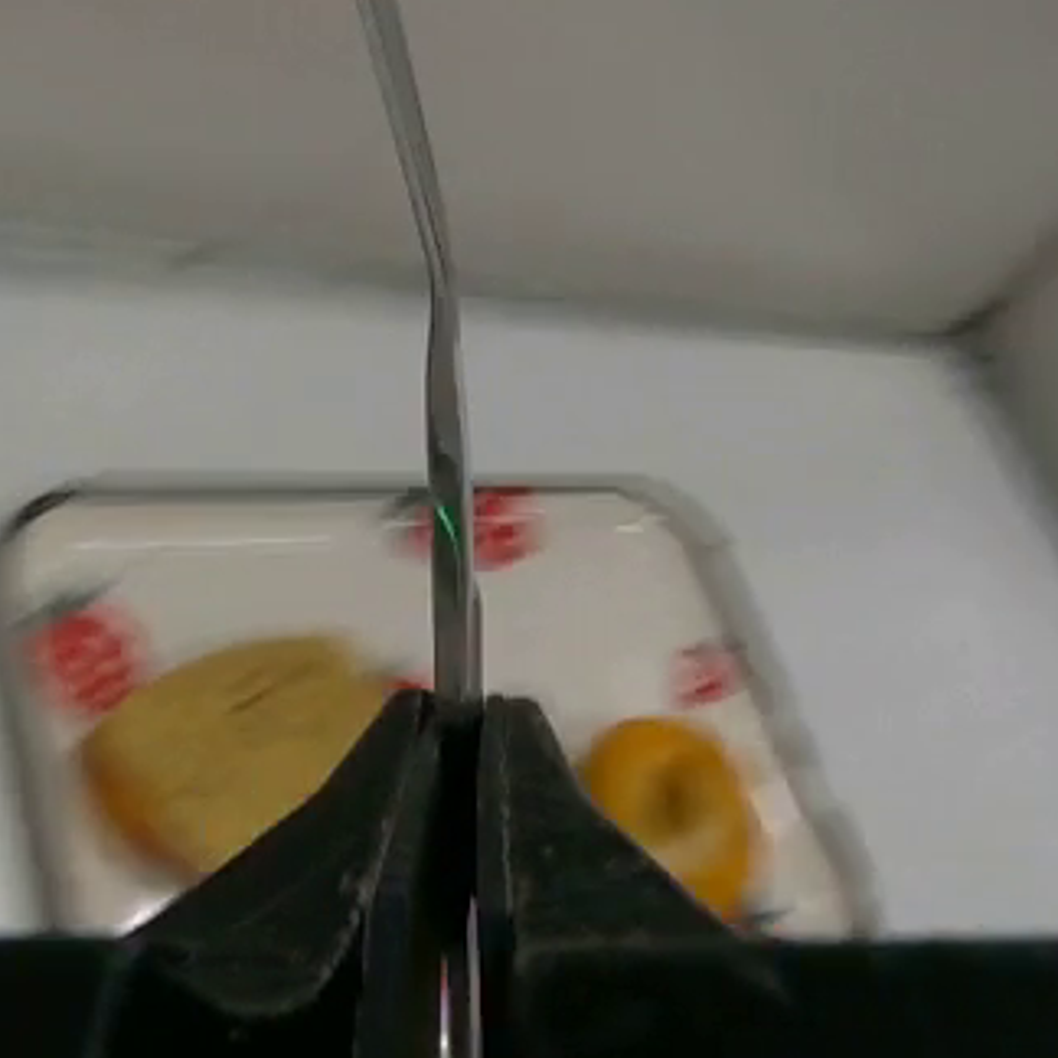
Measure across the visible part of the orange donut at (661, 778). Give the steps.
Actual size ≈ 8.2 cm
Edges: (608, 728), (752, 861)
Apparent size = √((752 - 608)² + (861 - 728)²) = 196 px
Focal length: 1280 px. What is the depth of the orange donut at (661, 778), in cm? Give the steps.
Distance from the camera = focal length · actual size / apparent size = 1280 · 8.2 / 196 = 53.6 cm
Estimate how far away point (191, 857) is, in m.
0.44
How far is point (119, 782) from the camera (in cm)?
44.1
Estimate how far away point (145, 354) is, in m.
0.59
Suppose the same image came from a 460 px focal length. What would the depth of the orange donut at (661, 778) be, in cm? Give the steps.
Distance from the camera = focal length · actual size / apparent size = 460 · 8.2 / 196 = 19.2 cm
